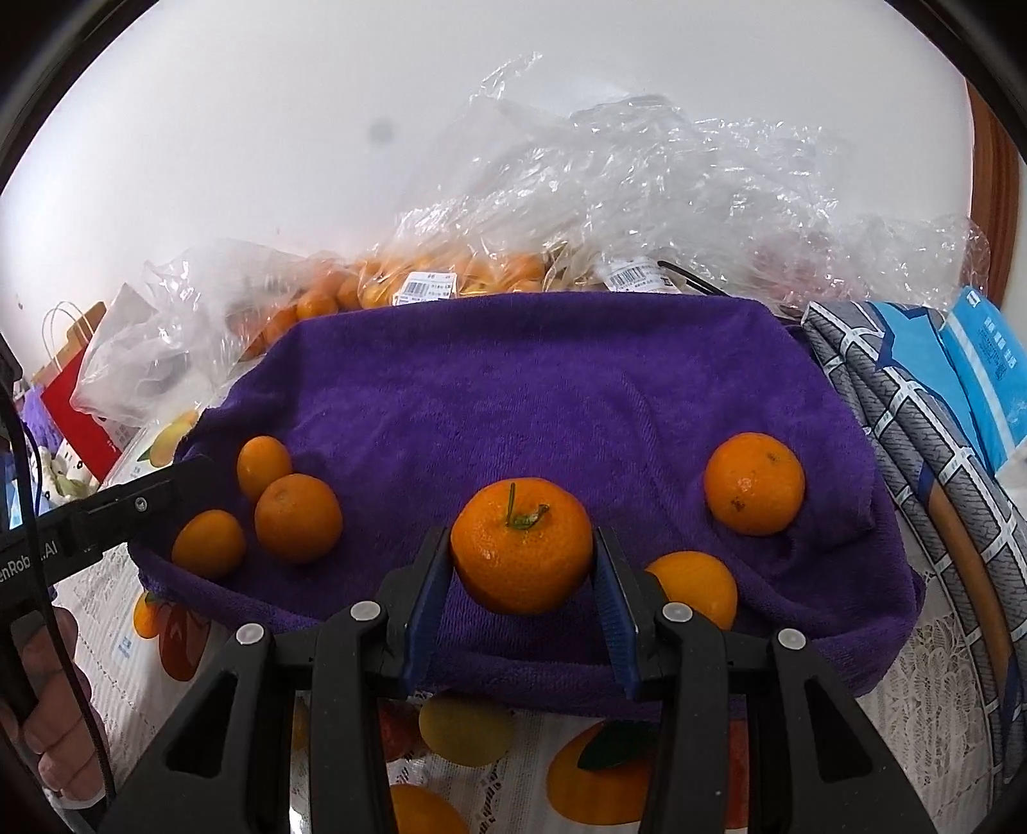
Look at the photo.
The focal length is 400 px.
In reality, the stemmed mandarin is 4.0 centimeters wide.
The distance of the stemmed mandarin @ (522,555) from the purple towel @ (514,398) is about 12.4 centimeters.
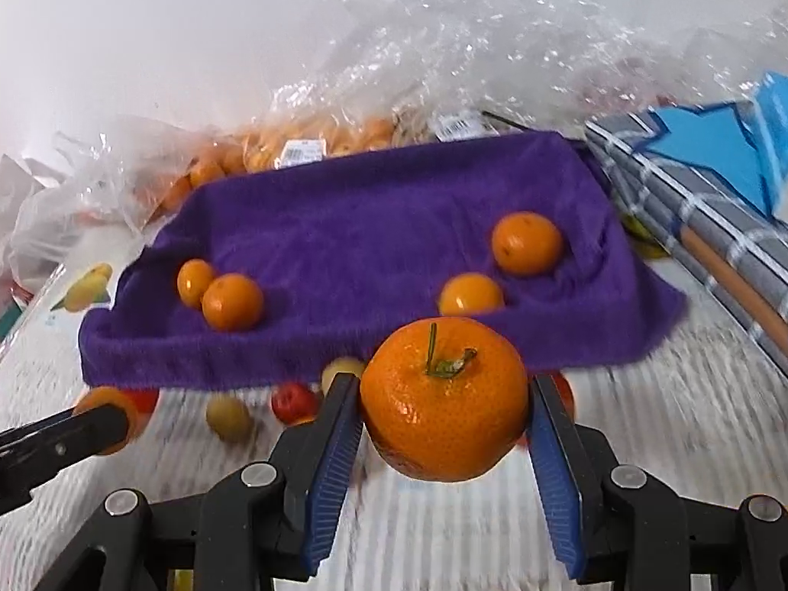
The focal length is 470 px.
In reality, the round tangerine is 4.0 centimeters wide.
The distance of the round tangerine @ (444,408) from the towel @ (374,222) is about 27.2 centimeters.
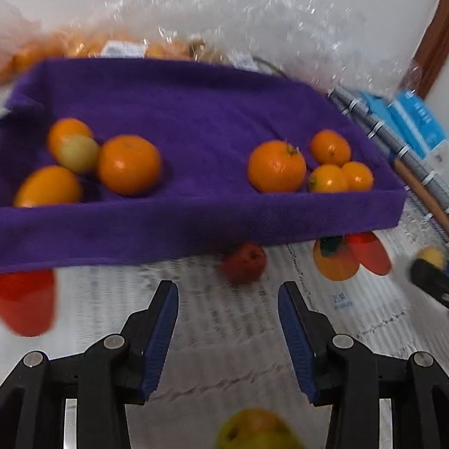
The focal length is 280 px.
In reality, the small red fruit is 2.7 centimeters wide.
The distance of the small red fruit @ (245,262) from the purple towel-lined tray @ (159,219) is about 5.0 centimeters.
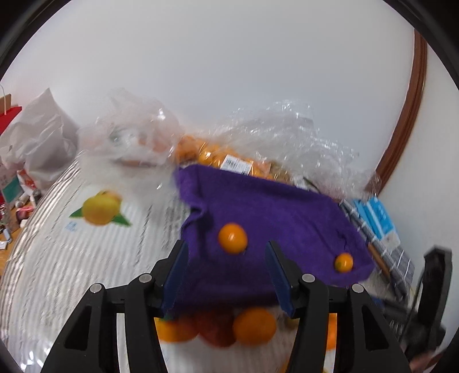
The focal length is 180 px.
In reality, the small orange is 3.7 centimeters wide.
The distance of the towel @ (258,207) from the small orange @ (232,238) is about 12.0 centimeters.
